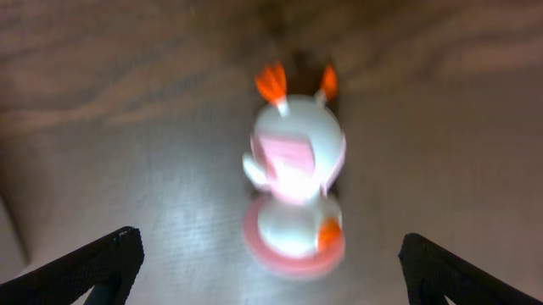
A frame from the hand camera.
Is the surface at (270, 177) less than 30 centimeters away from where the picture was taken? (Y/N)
Y
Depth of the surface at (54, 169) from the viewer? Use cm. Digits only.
19.3
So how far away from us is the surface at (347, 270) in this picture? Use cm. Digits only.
21.9
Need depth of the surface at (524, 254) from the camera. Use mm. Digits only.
217
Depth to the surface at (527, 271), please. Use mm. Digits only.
221
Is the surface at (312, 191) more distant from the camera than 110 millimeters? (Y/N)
Y
